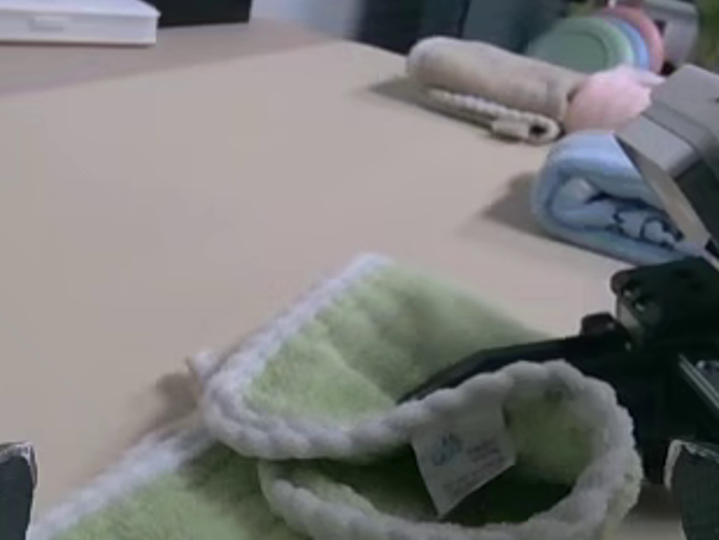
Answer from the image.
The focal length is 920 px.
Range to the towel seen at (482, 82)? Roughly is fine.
0.70 m
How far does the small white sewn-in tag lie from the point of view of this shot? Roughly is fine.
0.24 m
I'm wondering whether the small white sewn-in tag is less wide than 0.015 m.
no
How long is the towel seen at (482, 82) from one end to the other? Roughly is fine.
0.13 m
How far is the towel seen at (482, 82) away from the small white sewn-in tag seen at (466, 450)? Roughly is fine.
0.54 m
